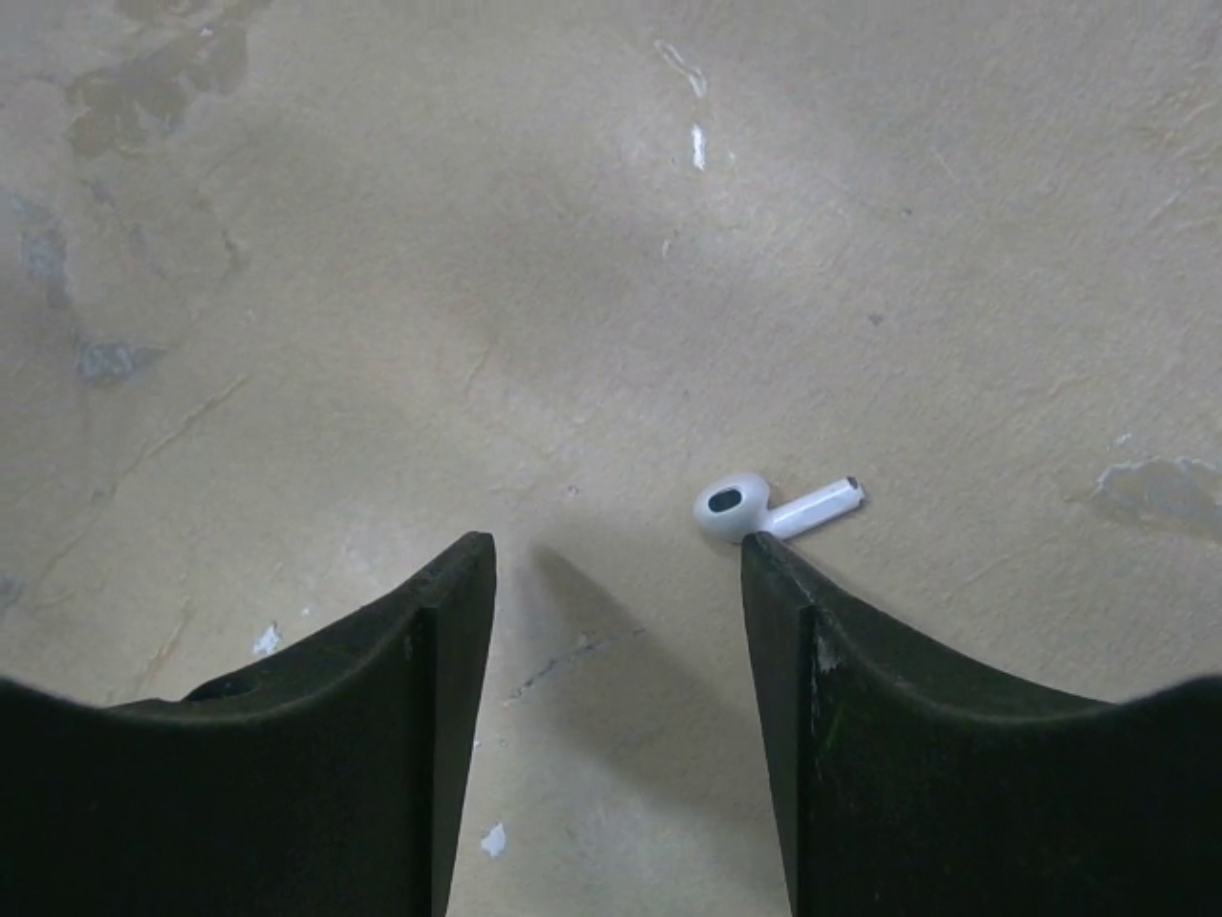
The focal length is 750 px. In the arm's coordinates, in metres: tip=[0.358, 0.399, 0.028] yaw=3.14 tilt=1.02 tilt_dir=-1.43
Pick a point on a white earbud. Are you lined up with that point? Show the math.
White earbud: at (732, 511)
Spot straight below the gripper: (629, 548)
Offset right in the picture ≈ 0.022 m
Offset up in the picture ≈ 0.007 m
Picture right, in the arm's axes = (cos(yaw), sin(yaw)) = (cos(3.14), sin(3.14)) = (-1.000, 0.002)
Picture up, in the arm's axes = (-sin(yaw), cos(yaw)) = (-0.002, -1.000)
Move = offset right × picture right + offset up × picture up = 0.022 × (-1.000, 0.002) + 0.007 × (-0.002, -1.000) = (-0.022, -0.007) m
Goal = tip + move = (0.358, 0.399) + (-0.022, -0.007) = (0.336, 0.392) m
Length of the move = √((-0.022)² + (-0.007)²) = 0.023 m
Lined up (within 0.02 m)? 0.023 ≥ 0.02, so no
